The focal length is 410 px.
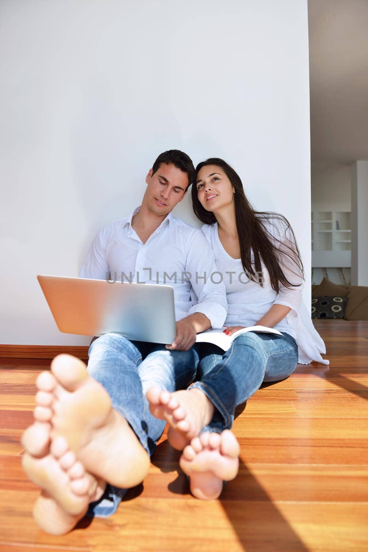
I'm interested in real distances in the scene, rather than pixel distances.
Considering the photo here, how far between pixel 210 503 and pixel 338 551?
27 centimetres

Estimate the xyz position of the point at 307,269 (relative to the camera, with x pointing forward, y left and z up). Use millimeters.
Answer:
(2344, -714, 35)

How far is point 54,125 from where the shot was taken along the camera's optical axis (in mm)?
2400

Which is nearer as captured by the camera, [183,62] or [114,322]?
[114,322]

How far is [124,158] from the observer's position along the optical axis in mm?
2352

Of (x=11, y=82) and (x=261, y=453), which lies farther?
(x=11, y=82)

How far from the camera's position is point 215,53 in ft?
7.61

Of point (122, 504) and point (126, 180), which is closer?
point (122, 504)

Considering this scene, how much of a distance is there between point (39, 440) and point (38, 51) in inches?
95.9

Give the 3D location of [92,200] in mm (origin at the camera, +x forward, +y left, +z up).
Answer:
(2367, 530, 438)

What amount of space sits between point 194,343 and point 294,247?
0.83m

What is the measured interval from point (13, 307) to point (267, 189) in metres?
1.66

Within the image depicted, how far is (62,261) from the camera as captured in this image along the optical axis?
2395mm

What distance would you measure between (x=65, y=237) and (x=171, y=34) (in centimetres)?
132

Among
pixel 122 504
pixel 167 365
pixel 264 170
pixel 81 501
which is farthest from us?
pixel 264 170

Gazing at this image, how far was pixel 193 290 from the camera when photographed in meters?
1.99

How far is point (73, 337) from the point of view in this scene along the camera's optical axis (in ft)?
7.97

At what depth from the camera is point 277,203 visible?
2.30 meters

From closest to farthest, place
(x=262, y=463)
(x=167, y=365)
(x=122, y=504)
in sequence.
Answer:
(x=122, y=504) < (x=262, y=463) < (x=167, y=365)

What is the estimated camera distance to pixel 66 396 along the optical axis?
29.2 inches

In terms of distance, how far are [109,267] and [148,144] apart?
79 cm

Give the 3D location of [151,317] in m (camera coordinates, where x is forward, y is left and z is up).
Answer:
(1.32, 0.11, -0.14)

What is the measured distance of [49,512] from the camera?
759 millimetres
